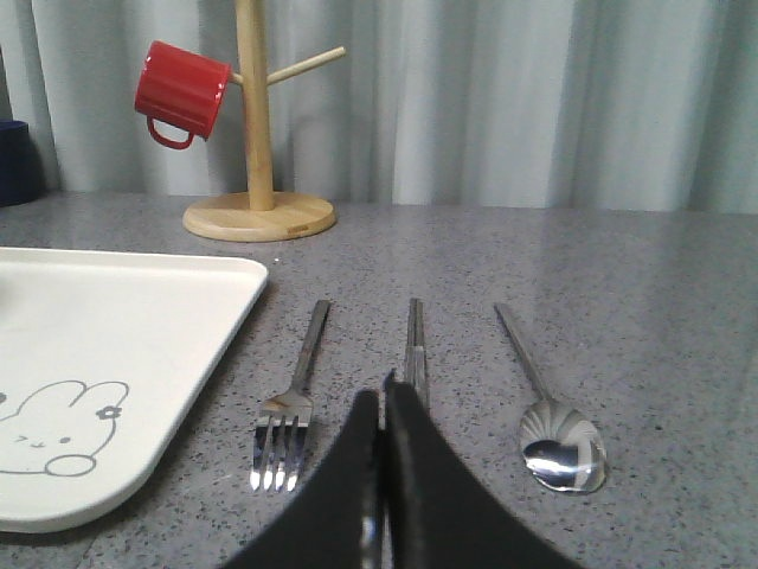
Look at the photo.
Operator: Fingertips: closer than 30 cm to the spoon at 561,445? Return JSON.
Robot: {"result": true}
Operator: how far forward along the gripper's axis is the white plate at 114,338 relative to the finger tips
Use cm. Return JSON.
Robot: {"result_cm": 21.7}
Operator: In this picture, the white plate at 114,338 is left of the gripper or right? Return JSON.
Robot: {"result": "left"}
